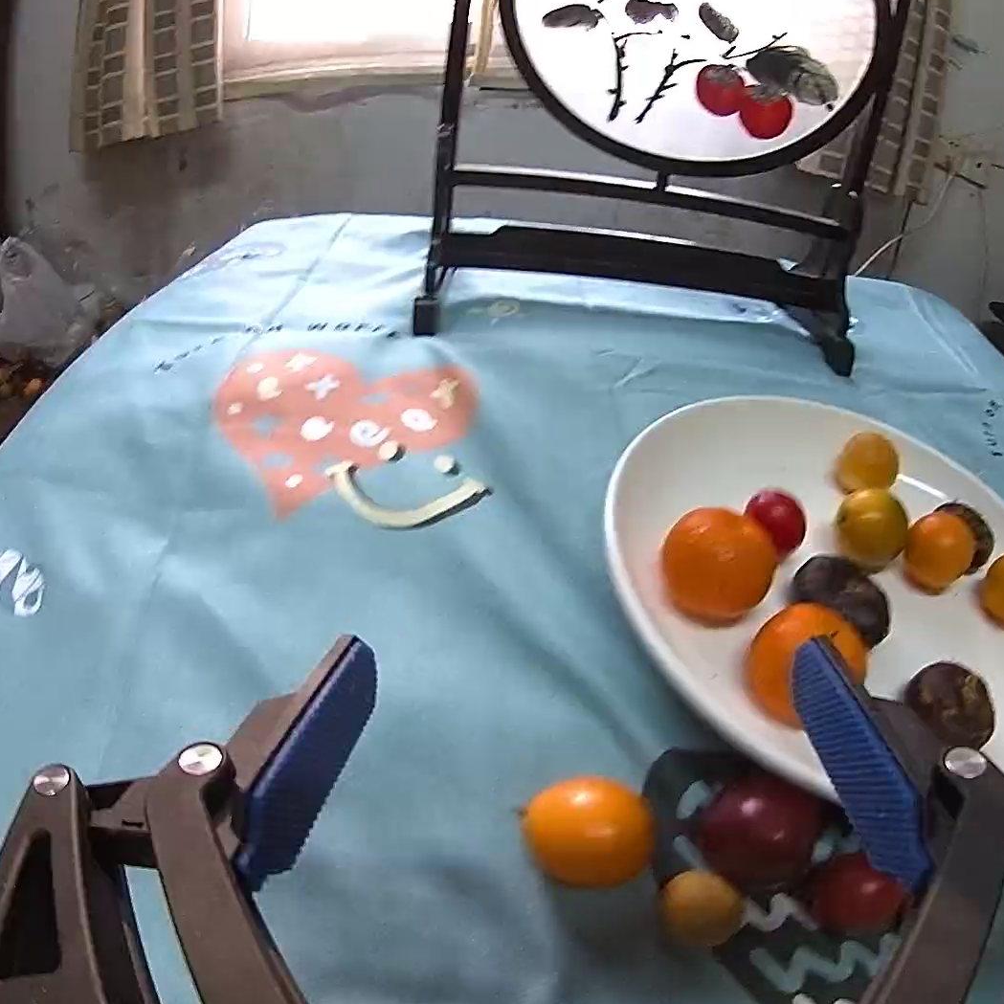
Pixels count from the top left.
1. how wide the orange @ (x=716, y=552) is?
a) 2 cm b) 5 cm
b) 5 cm
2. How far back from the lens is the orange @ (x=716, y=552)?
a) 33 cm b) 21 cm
b) 21 cm
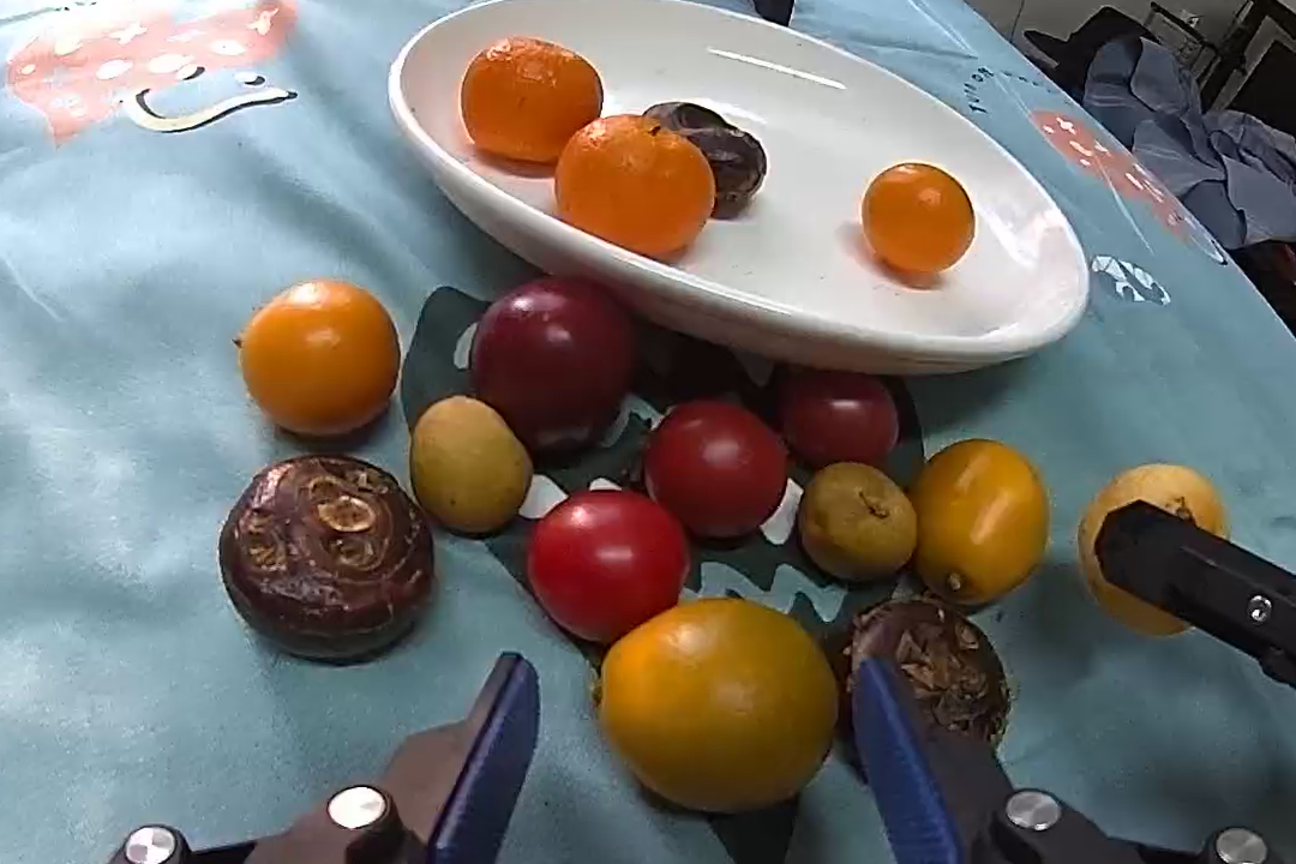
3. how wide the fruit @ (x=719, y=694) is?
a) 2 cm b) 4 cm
b) 4 cm
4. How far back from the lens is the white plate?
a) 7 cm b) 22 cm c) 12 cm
b) 22 cm
